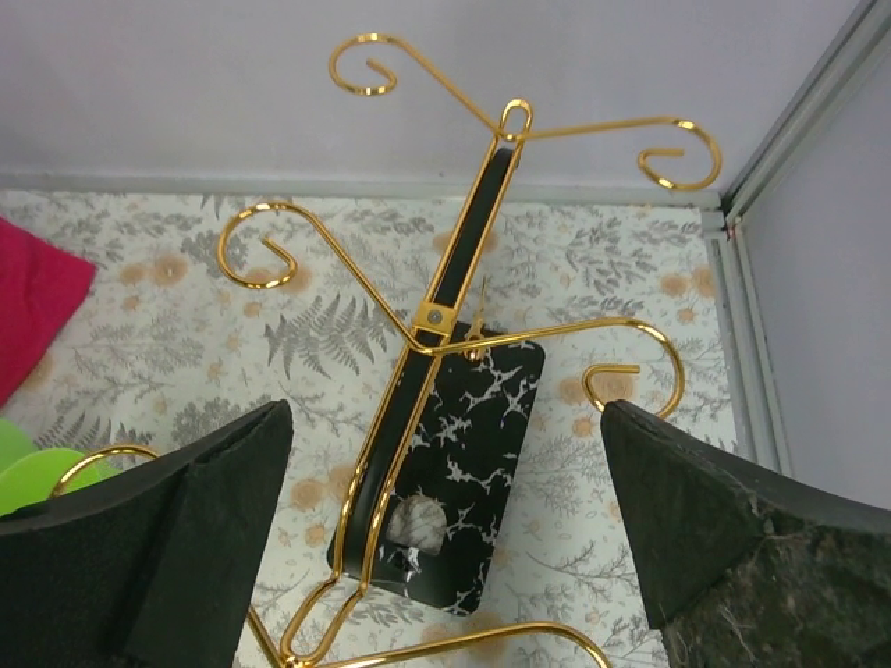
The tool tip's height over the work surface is 387 mm.
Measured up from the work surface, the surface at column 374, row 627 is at 0 mm.
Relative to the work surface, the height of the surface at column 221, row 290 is 0 mm.
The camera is 531 mm above the work surface.
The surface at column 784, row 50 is 182 mm above the work surface.
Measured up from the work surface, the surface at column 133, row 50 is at 175 mm.
